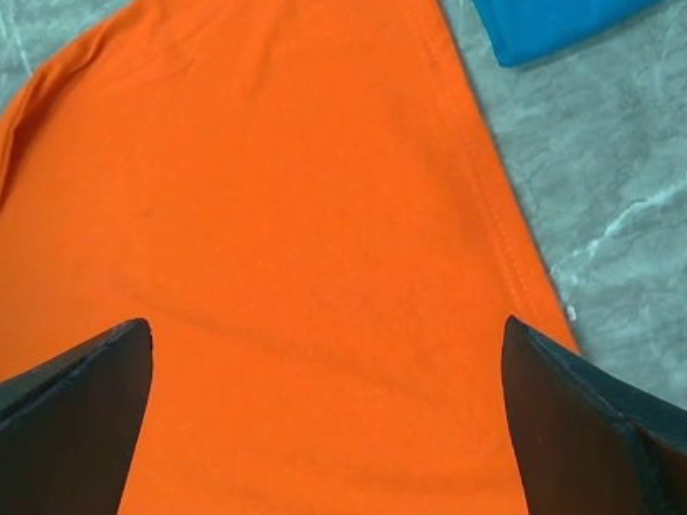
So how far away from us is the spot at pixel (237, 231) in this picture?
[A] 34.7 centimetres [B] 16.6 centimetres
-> A
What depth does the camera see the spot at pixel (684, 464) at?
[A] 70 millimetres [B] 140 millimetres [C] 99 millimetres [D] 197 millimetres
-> A
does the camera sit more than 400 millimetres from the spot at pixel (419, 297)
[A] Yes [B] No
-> B
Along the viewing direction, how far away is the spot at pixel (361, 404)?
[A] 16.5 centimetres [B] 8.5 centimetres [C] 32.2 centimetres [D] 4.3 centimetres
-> C
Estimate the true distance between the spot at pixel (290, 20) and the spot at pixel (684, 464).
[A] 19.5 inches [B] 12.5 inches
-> B
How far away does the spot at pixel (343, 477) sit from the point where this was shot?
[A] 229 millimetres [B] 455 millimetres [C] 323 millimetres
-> C
